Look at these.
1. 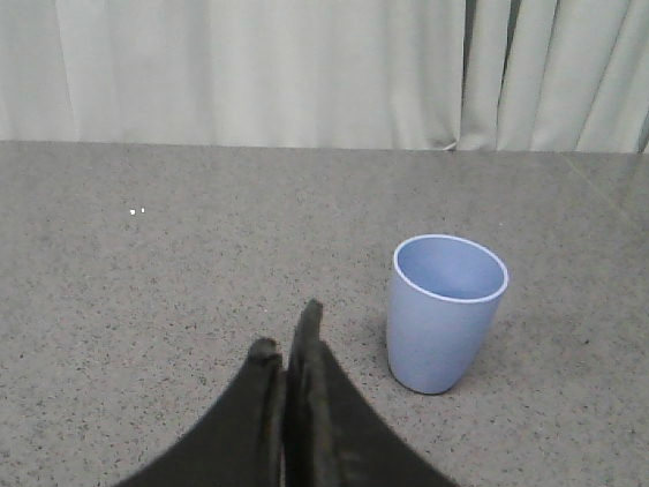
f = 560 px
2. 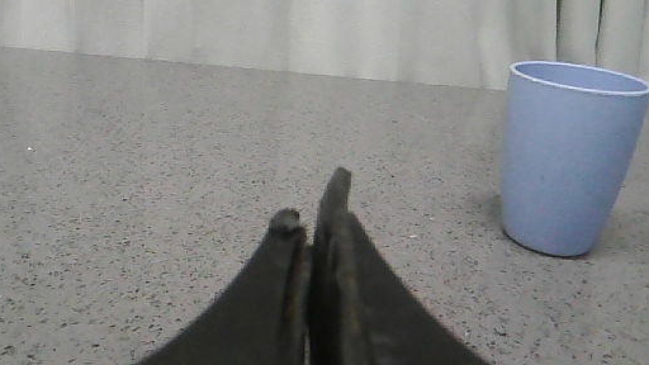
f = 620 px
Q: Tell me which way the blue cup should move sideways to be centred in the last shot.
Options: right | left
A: left
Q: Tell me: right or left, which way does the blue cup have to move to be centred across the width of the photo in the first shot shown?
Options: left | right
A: left
